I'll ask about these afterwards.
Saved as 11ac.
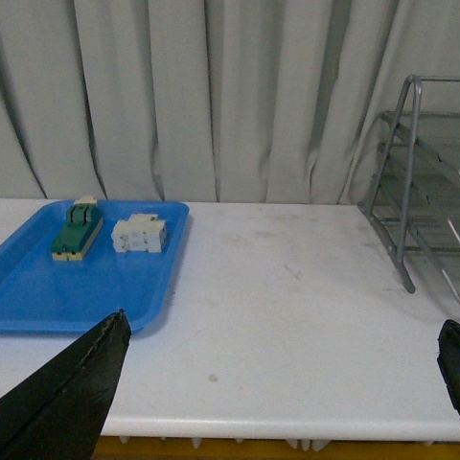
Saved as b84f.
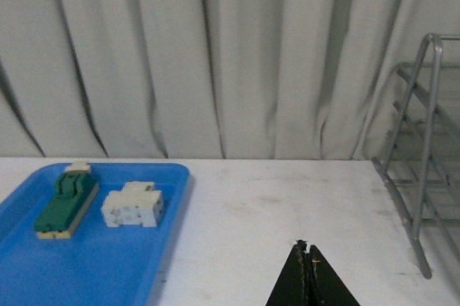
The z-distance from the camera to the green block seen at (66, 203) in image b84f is 51.6 centimeters.
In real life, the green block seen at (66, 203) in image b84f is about 12.4 centimeters long.
